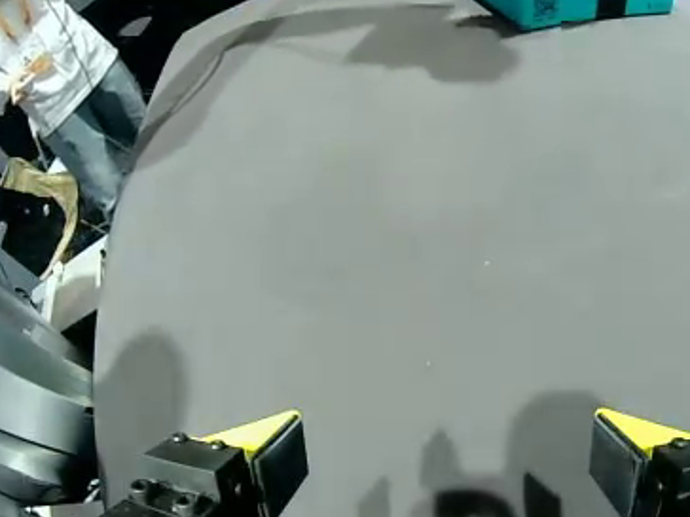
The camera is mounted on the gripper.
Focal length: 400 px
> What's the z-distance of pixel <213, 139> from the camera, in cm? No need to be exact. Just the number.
51
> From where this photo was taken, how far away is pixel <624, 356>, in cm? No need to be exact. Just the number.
22
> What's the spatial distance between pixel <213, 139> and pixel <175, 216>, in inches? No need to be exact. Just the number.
5
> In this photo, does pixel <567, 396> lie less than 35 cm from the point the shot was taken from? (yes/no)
Yes
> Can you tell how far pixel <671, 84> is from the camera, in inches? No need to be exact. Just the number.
13
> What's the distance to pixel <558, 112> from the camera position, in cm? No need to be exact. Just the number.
35
